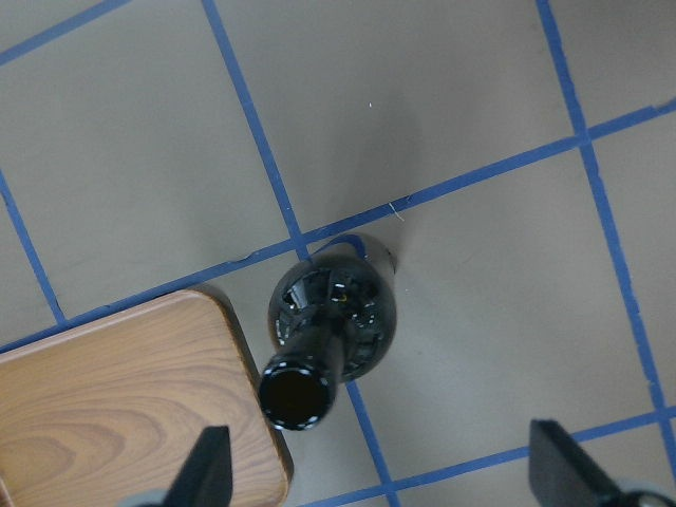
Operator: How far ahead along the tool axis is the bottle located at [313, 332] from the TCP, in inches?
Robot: The bottle located at [313, 332] is 3.3 inches ahead.
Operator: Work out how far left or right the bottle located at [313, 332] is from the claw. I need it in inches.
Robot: From here, 1.0 inches to the left.
